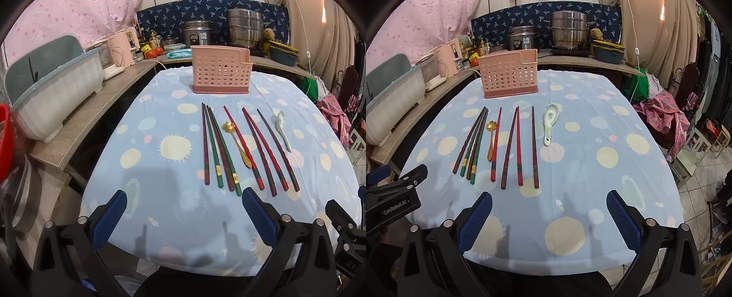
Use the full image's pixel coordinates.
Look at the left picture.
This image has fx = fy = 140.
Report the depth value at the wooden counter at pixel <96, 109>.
~34.3 cm

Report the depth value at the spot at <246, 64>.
~32.8 cm

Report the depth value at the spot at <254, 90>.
~41.1 cm

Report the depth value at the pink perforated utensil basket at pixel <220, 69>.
~34.5 cm

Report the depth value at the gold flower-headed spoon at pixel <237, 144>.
~26.4 cm

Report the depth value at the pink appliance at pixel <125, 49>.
~60.6 cm

